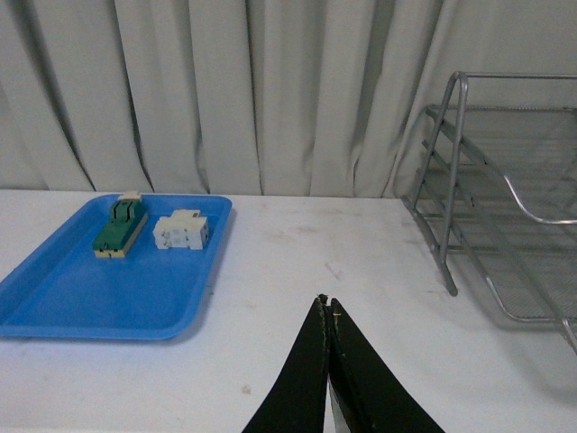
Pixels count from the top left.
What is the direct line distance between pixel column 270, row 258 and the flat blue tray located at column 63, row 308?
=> 28.1 centimetres
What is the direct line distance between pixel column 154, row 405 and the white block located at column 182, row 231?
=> 25.7 centimetres
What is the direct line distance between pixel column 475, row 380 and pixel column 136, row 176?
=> 63.6 centimetres
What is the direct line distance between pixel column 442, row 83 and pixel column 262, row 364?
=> 50.1 centimetres
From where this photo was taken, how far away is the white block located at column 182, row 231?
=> Somewhere near 54.4 centimetres.
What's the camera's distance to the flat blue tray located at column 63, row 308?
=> Depth: 45.7 centimetres.
